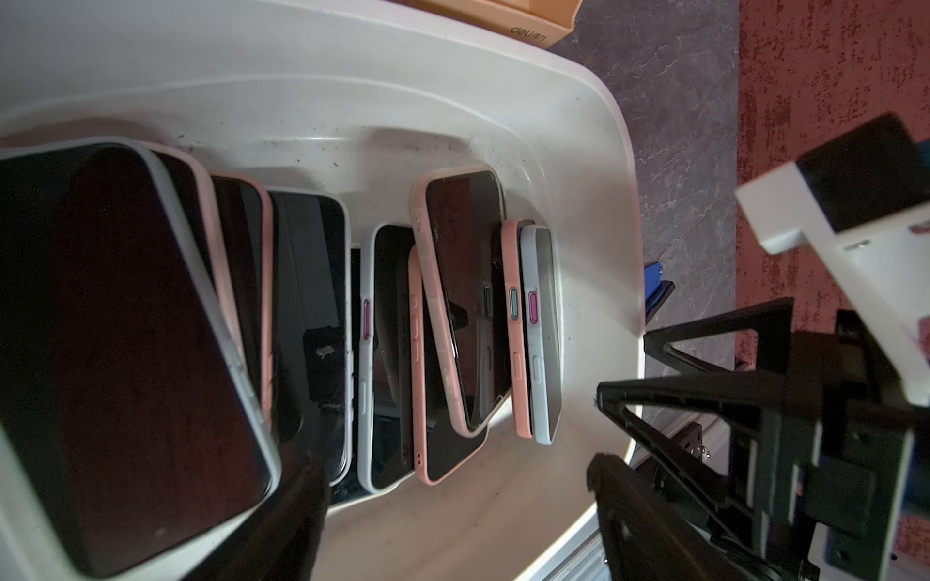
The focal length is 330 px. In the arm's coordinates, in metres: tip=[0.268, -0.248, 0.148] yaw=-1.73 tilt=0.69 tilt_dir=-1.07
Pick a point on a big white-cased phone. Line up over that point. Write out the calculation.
Big white-cased phone: pixel (127, 351)
Going straight down, the gripper lands at: (361, 373)
Error right in the image ≈ -0.091 m
Error up in the image ≈ 0.026 m
Image right, in the arm's axes = (cos(yaw), sin(yaw)) = (cos(-1.73), sin(-1.73)) = (-0.159, -0.987)
Image up, in the arm's axes = (-sin(yaw), cos(yaw)) = (0.987, -0.159)
Move = error right × image right + error up × image up = -0.091 × (-0.159, -0.987) + 0.026 × (0.987, -0.159) = (0.040, 0.086) m
New position = tip + move = (0.268, -0.248) + (0.040, 0.086) = (0.308, -0.162) m
Distance to move = √(0.040² + 0.086²) = 0.095 m
Lined up before moving (within 0.02 m)? 0.095 ≥ 0.02, so no
